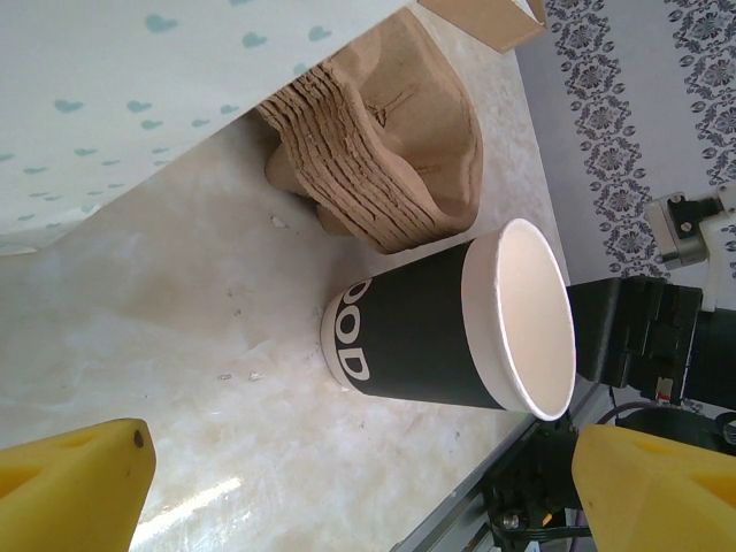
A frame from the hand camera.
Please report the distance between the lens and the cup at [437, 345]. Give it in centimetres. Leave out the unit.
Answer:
18.9
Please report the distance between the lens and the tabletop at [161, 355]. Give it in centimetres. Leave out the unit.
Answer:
18.1
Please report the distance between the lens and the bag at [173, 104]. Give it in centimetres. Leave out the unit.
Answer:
6.8
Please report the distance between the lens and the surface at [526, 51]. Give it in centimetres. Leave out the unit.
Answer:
67.6
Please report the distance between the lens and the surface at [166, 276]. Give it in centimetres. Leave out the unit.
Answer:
18.8
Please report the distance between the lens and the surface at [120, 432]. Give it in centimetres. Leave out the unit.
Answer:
8.3
